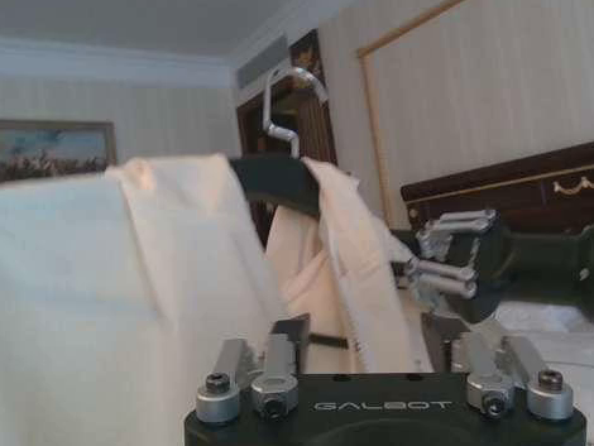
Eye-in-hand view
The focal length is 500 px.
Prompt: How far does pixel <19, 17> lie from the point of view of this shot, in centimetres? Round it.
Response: 292 centimetres.

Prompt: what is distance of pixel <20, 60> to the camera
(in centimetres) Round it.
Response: 321 centimetres.

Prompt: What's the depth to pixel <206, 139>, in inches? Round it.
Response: 150 inches.

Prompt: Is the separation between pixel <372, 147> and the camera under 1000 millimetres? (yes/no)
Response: No.

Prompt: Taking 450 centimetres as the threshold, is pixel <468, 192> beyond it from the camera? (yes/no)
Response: No.

